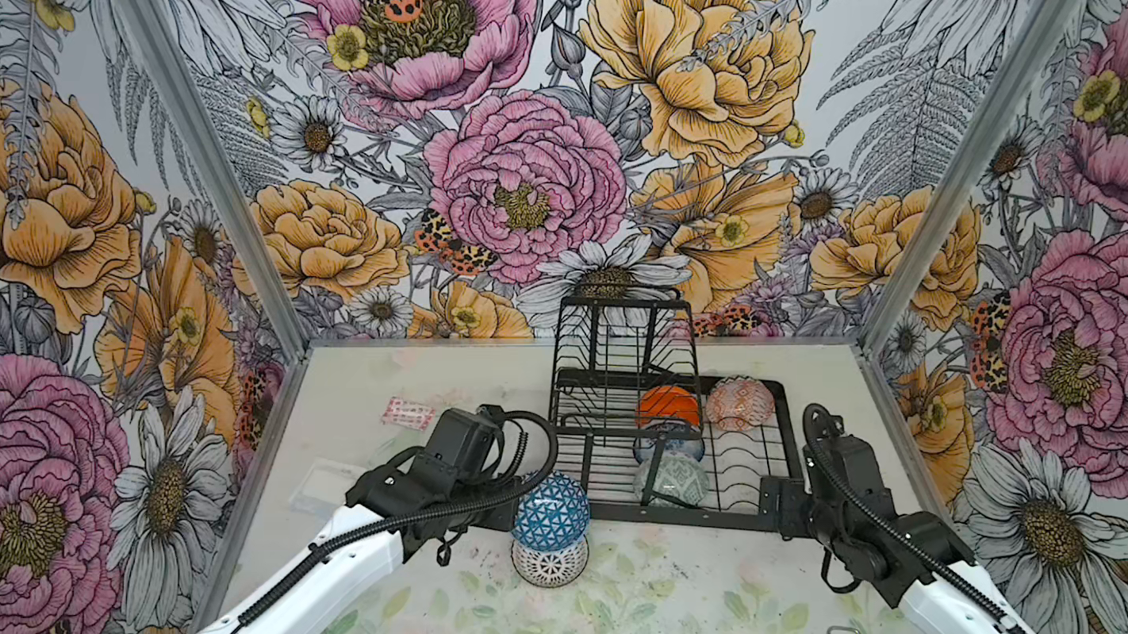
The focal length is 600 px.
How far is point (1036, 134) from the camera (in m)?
0.853
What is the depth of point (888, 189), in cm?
102.4
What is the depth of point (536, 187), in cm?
101.7
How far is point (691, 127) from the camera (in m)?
0.946
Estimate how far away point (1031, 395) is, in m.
0.863
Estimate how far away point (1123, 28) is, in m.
0.719
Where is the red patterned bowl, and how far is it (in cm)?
(738, 401), 109.8 cm
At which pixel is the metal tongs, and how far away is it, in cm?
(830, 629), 86.8 cm
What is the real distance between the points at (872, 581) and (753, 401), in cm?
56.9
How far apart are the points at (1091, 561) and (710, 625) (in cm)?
48.8
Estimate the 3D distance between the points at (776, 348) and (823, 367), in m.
0.100
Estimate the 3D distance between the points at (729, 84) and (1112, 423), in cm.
67.4
